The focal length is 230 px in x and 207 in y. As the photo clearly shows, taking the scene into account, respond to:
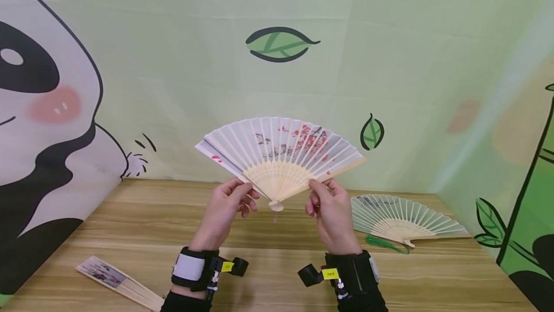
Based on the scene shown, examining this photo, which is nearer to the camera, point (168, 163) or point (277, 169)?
point (277, 169)

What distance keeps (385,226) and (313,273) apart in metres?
0.357

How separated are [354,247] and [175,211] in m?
0.483

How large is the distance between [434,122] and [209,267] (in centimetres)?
63.8

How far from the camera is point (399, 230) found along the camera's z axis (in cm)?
57.8

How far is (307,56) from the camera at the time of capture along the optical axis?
460mm

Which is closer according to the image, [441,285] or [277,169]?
[277,169]

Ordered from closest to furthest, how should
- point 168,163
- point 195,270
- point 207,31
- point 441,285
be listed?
point 195,270, point 207,31, point 441,285, point 168,163

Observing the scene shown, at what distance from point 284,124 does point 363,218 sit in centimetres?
38.1

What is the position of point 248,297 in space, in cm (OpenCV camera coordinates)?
(-5.4, 30.3, 44.0)

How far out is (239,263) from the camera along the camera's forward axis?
375 millimetres

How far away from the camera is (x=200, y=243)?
343mm

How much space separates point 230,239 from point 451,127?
25.88 inches

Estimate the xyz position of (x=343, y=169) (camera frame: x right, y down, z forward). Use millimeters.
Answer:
(125, 29, 427)

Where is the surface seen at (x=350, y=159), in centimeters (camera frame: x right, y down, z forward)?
(14.2, 0.8, 43.7)

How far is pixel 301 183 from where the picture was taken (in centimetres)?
41.1

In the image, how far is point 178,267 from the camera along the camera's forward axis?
0.333 m

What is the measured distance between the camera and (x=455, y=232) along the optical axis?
592 mm

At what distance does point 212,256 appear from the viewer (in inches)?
13.85

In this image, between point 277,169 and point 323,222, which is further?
point 277,169

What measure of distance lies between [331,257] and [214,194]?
222 mm

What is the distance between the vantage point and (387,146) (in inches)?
24.71

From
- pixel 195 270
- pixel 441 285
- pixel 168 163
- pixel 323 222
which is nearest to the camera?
pixel 195 270
